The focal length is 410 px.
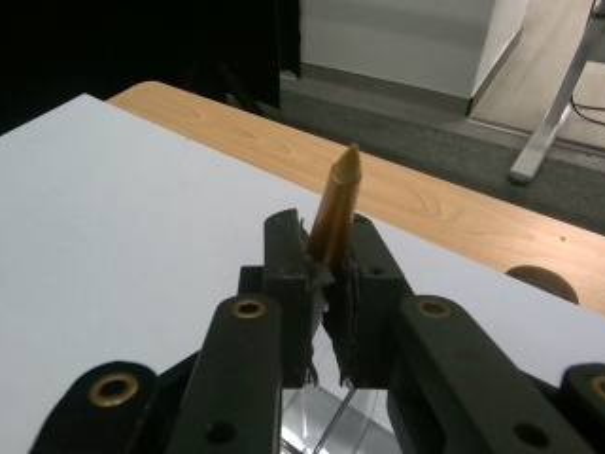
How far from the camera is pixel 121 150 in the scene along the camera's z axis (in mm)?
418

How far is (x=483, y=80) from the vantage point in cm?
157.7

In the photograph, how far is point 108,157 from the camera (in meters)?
0.410

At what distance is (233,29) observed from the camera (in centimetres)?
131.7

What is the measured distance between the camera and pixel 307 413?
0.743 feet

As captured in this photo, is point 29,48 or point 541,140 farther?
point 541,140

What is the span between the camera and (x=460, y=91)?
5.014ft

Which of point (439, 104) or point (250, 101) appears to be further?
point (439, 104)

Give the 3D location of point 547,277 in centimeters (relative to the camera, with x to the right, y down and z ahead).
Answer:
(18.0, 3.7, 31.4)

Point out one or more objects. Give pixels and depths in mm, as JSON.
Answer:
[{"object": "brown pencil", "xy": [337, 203], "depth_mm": 84}]

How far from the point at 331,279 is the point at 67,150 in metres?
0.433

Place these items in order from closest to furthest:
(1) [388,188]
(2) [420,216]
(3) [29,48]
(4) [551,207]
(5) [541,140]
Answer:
(2) [420,216], (1) [388,188], (3) [29,48], (4) [551,207], (5) [541,140]

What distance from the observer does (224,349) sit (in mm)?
62

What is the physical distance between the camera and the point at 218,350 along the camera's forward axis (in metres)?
0.061

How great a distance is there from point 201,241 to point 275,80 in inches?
45.17

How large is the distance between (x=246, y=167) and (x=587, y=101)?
1.737m

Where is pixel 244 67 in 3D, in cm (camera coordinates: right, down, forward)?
(-19.9, -54.7, 139.3)

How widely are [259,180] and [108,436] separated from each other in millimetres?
335
